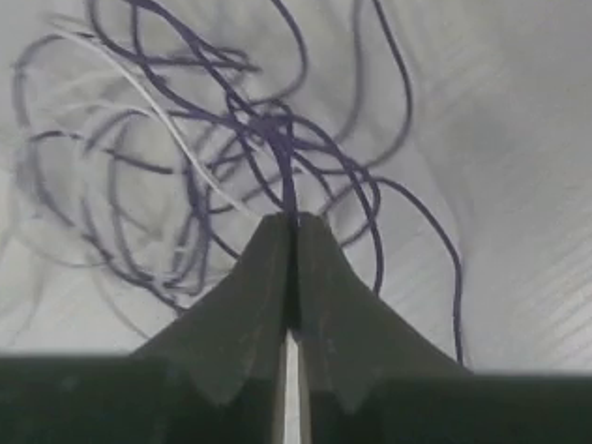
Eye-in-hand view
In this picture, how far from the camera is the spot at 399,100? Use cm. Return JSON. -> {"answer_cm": 21.8}
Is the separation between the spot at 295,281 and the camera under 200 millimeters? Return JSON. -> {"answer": true}
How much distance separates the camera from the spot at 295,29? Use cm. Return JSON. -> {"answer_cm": 22.4}
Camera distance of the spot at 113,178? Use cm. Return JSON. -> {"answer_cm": 25.2}
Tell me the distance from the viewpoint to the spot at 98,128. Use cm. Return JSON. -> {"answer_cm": 25.1}
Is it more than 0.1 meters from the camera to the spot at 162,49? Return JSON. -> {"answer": true}
